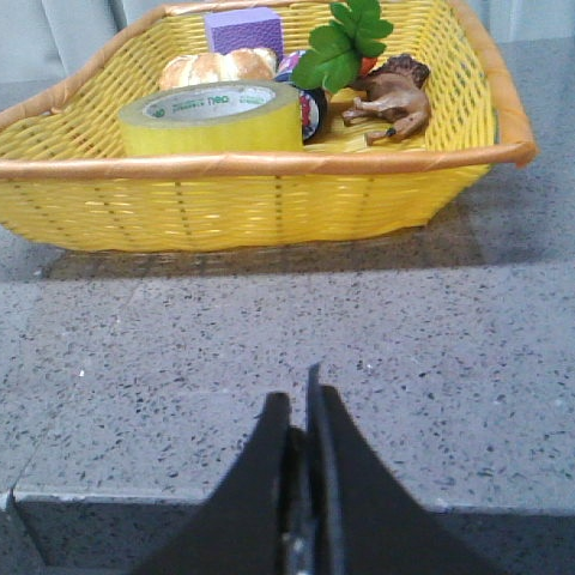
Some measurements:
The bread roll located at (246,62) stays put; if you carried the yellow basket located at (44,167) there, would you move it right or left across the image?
right
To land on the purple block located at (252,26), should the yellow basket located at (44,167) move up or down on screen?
up
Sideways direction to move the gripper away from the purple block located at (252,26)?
right
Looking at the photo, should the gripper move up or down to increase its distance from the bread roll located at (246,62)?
down
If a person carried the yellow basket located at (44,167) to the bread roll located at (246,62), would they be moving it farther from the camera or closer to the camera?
farther
